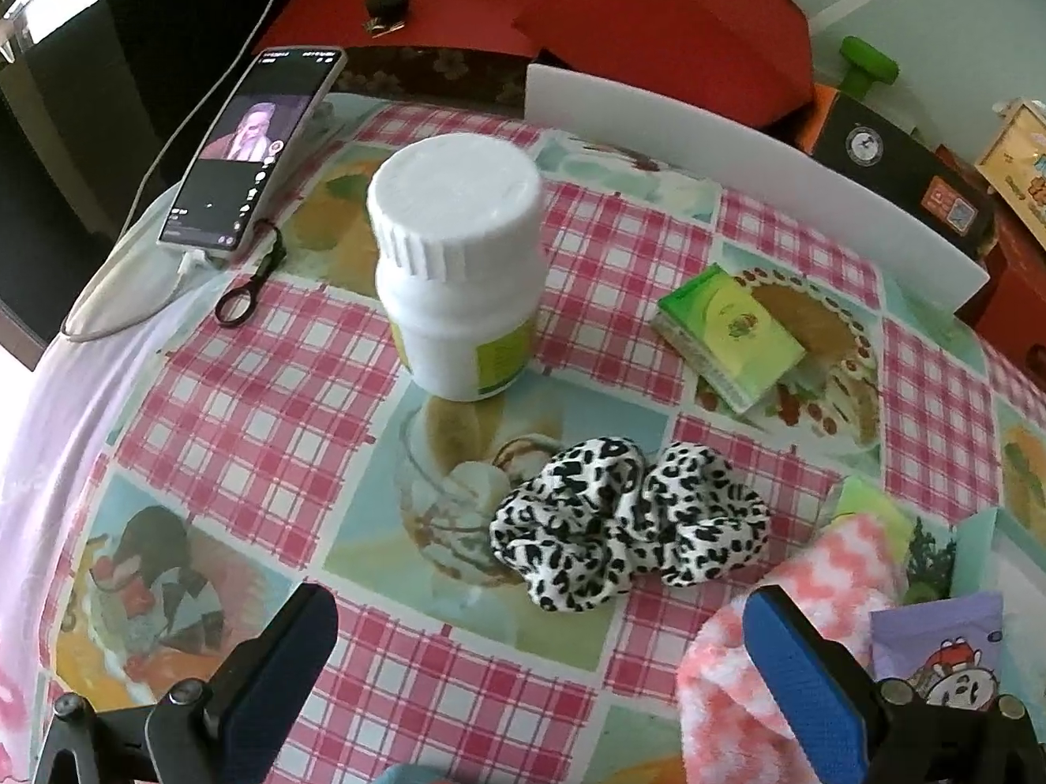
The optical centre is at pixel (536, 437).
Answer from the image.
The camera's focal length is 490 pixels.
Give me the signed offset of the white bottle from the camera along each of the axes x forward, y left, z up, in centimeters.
(11.5, 2.1, 6.6)
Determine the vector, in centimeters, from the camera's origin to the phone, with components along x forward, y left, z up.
(21.5, 19.1, 14.6)
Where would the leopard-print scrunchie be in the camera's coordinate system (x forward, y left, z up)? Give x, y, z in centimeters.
(17.2, -2.2, -2.5)
